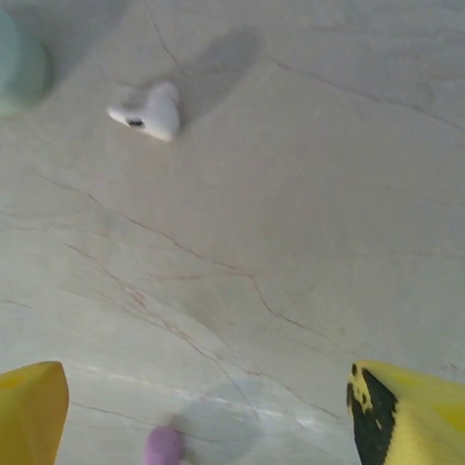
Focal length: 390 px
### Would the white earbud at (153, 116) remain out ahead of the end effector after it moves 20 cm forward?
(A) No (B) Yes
(A)

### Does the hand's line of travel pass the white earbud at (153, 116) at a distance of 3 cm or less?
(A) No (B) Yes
(A)

